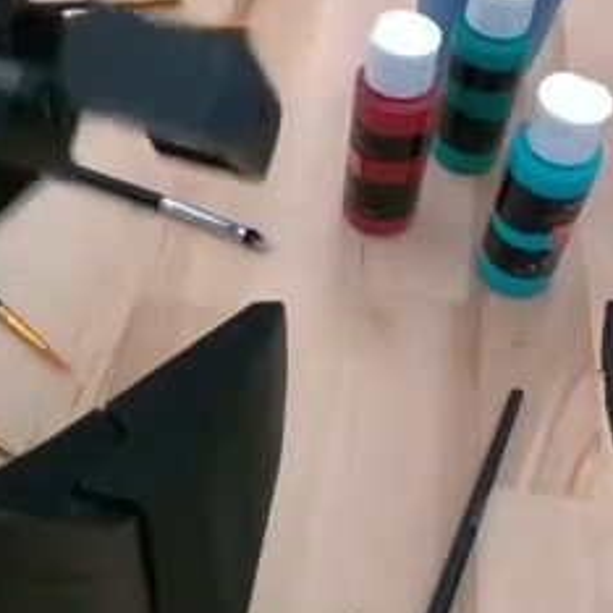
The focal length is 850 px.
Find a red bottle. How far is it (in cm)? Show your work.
Location: (396, 95)
Endpoints: (354, 119), (432, 127)
Size in the image = √((432 − 354)² + (127 − 119)²) = 78 px
True size ≈ 3.1 cm
Distance from the camera = focal length × true size ÷ size in the image = 850 × 3.1 ÷ 78 = 33.8 cm
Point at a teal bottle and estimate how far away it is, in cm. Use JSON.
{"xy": [488, 58], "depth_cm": 35.7}
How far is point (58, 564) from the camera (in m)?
0.048
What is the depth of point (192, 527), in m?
0.070
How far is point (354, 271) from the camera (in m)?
0.361
